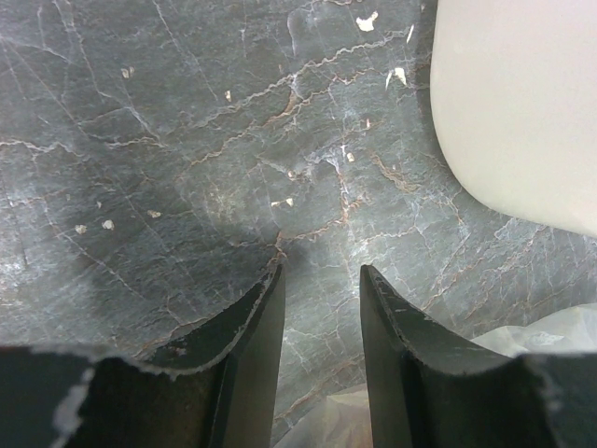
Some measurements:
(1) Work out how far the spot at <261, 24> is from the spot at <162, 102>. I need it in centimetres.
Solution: around 4.3 cm
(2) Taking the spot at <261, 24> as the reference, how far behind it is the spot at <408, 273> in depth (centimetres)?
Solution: around 4.9 cm
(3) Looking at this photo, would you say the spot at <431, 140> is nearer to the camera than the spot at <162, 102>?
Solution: no
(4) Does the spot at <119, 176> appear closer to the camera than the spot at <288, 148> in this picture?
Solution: yes
